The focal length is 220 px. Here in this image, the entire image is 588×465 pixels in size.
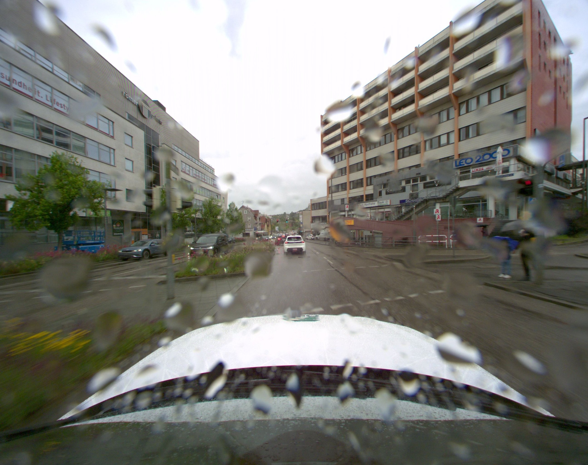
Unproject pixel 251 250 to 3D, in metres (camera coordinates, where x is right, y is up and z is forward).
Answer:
(-2.68, -1.10, 12.68)

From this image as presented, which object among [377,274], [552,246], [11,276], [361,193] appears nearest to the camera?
[377,274]

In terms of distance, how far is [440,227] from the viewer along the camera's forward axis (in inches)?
891

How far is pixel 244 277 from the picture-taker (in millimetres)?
8192

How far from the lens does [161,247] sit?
19.5 metres

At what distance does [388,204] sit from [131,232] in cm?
4064

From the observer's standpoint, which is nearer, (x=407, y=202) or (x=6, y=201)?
(x=6, y=201)

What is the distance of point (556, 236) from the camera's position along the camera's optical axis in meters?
19.9

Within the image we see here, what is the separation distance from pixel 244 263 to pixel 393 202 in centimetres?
3175

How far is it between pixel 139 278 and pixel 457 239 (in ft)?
81.1

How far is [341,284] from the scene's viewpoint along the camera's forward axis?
6571 mm

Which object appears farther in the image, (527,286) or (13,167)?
(13,167)

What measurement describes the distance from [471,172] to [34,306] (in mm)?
35936

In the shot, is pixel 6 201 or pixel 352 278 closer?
pixel 352 278

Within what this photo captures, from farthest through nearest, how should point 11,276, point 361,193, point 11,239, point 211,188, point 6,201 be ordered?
point 211,188 > point 361,193 > point 11,239 > point 6,201 > point 11,276

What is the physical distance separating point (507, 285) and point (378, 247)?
51.5 ft

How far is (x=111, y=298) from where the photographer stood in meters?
5.87

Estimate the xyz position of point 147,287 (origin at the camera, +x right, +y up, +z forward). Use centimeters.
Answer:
(-490, -179, 714)

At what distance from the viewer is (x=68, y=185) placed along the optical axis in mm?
17716

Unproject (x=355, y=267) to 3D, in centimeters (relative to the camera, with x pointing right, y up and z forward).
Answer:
(262, -163, 1006)

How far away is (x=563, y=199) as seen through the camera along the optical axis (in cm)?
3039

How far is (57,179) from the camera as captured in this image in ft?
59.7

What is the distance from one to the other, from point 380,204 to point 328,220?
856 inches
